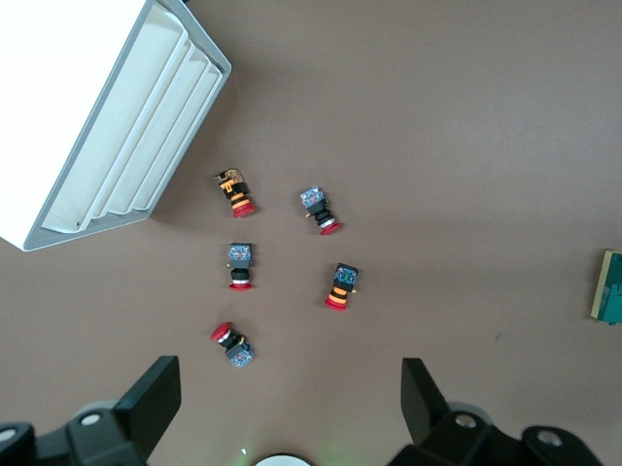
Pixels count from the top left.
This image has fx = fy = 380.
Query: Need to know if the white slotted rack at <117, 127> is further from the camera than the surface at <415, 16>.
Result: nope
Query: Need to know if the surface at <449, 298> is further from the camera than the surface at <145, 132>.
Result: yep
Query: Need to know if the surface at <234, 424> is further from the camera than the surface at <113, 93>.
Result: yep
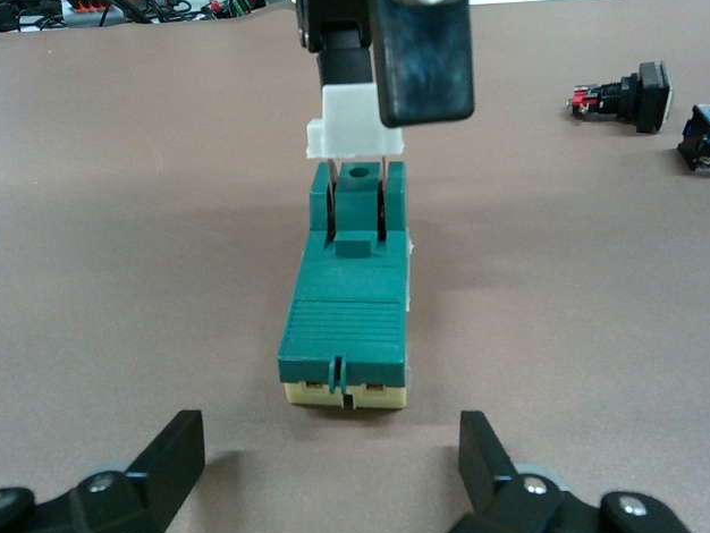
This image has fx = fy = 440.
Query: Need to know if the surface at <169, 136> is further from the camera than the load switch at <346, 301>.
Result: yep
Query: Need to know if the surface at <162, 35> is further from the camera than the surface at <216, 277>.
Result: yep
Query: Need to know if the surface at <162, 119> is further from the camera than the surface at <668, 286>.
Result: yep
